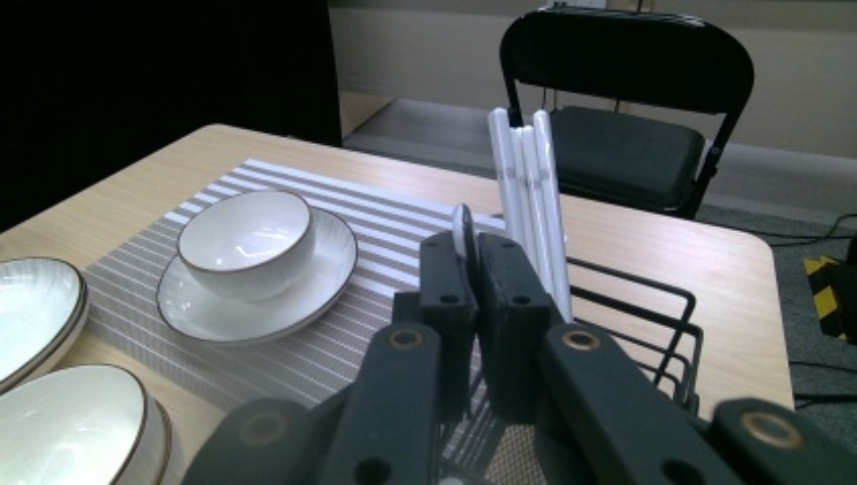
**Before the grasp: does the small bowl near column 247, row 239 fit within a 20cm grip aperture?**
Yes.

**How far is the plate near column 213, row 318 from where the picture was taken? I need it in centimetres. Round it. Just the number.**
39

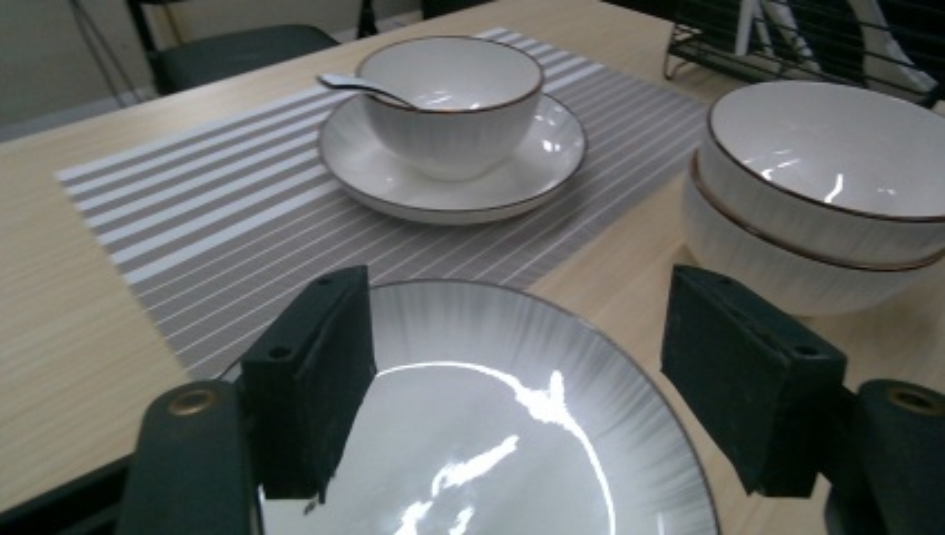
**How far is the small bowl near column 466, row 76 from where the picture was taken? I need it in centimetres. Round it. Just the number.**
35

